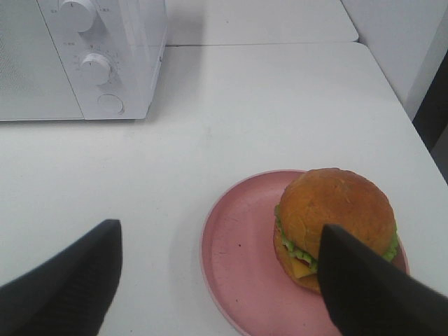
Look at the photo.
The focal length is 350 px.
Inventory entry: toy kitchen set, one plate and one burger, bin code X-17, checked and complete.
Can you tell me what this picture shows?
A burger sits on a round pink plate on a white surface, with two dark gripper fingers in the foreground and a grey panel with knobs at the back.
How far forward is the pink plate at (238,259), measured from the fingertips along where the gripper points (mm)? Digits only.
186
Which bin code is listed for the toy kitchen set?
Bin code X-17
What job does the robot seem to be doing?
It seems to be either reaching for the burger on the plate or having just put it there.
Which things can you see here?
I can see a burger, a pink plate, a white surface, a grey panel with round knobs, and dark gripper tips.
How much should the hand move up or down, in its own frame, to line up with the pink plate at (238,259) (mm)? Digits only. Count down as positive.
+150
